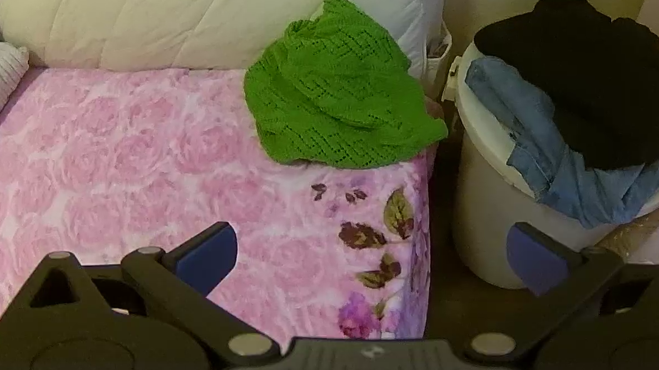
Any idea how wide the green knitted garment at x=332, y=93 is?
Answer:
About 27 centimeters.
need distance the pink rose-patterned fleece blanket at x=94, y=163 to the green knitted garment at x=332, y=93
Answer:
About 47 centimeters.
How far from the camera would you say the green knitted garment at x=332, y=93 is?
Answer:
About 61 centimeters.
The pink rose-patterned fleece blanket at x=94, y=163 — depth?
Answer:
About 64 centimeters.
